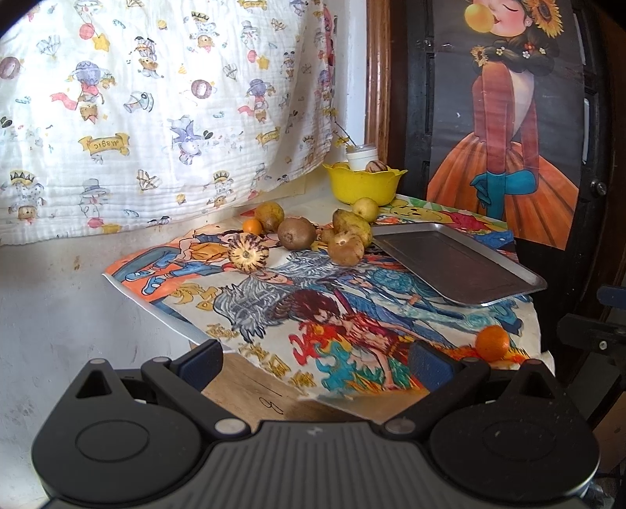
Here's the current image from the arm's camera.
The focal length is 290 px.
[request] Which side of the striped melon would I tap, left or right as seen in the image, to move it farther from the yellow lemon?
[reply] Right
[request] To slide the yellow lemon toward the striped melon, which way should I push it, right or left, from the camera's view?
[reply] Left
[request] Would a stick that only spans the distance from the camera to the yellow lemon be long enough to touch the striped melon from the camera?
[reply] Yes
